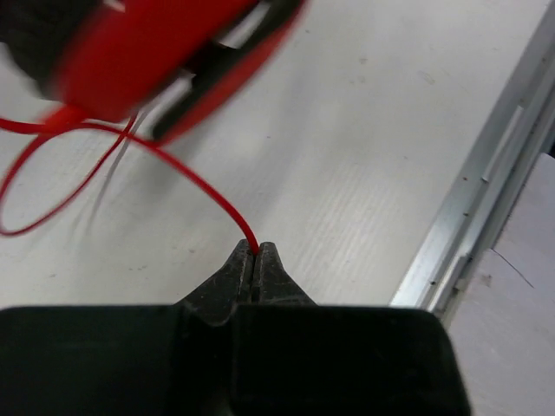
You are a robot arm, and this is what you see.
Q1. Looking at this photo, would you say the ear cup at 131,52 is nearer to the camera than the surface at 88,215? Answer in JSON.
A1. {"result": true}

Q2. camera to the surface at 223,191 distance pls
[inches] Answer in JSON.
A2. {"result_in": 9.3}

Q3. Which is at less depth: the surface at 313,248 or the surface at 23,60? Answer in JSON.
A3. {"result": "surface at 23,60"}

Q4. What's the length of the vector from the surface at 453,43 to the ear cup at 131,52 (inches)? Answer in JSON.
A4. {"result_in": 10.9}

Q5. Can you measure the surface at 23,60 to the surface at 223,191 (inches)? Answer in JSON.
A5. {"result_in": 6.1}

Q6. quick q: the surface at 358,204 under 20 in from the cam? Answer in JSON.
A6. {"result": true}

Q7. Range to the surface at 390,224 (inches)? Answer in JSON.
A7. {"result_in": 9.6}

